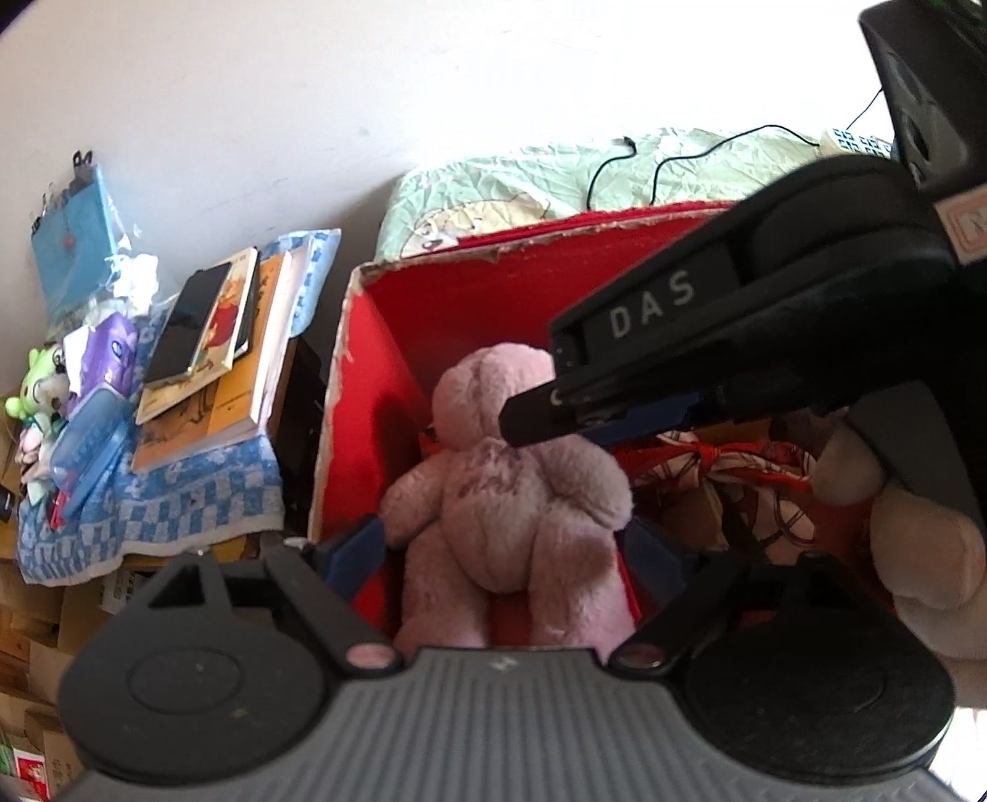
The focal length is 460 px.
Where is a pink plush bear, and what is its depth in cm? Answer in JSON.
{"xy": [488, 516], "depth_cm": 15.7}
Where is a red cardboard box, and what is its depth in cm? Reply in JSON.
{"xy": [416, 316], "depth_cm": 22.2}
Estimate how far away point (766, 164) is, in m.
0.431
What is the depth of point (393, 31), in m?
0.381
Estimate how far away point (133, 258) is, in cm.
48.7
